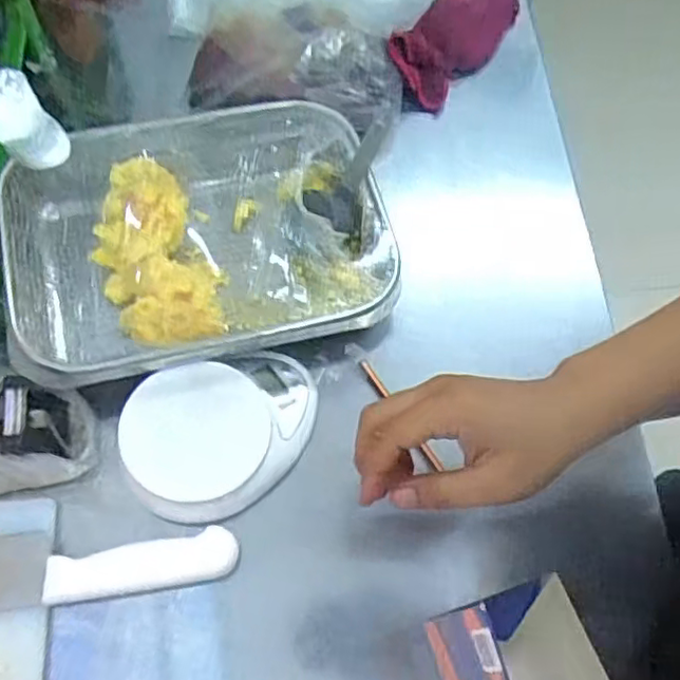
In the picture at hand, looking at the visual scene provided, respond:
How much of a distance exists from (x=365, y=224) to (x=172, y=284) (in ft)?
0.528

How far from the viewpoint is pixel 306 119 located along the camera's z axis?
0.590 metres

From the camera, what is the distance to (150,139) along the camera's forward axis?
58.3cm

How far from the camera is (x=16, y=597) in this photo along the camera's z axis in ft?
1.487

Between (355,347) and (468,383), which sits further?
(355,347)

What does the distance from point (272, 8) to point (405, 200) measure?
21.7cm

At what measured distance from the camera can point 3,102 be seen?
1.839ft

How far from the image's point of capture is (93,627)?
46.2 cm

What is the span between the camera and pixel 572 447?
383 millimetres

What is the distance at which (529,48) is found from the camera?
74.0 centimetres

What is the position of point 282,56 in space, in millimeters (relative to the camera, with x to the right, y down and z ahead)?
(-51, -251, 616)

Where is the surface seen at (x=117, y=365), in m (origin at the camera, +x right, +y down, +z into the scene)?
(-0.158, 0.019, 0.481)

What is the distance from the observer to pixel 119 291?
54.9 cm

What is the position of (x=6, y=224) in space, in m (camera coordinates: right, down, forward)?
(-0.254, -0.088, 0.520)

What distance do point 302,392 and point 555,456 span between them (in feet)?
0.706

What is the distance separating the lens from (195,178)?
59.6 centimetres

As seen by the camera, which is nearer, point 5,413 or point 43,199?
point 5,413

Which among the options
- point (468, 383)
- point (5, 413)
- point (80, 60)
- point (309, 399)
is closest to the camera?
point (468, 383)

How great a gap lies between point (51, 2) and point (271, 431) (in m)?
0.527

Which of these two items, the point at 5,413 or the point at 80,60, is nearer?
the point at 5,413

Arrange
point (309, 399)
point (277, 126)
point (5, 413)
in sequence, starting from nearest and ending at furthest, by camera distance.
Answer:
1. point (5, 413)
2. point (309, 399)
3. point (277, 126)

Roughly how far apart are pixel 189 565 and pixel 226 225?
0.943 feet

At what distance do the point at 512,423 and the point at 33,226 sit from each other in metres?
0.409
